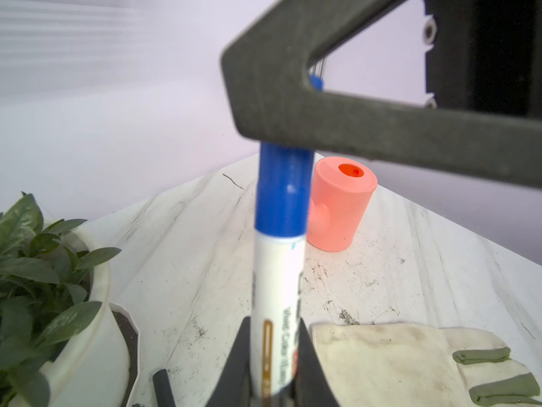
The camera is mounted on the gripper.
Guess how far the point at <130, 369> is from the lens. I'd say 231 mm.
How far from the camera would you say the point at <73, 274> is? Roughly 146 mm.
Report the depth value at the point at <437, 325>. The point at <437, 325> sits about 308 mm away.
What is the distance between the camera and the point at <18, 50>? It's 247 mm away.
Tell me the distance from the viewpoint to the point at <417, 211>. The camera is 493 mm from the point at <417, 211>.
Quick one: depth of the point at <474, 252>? Looks like 418 mm.
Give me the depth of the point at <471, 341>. It's roughly 287 mm from the lens.
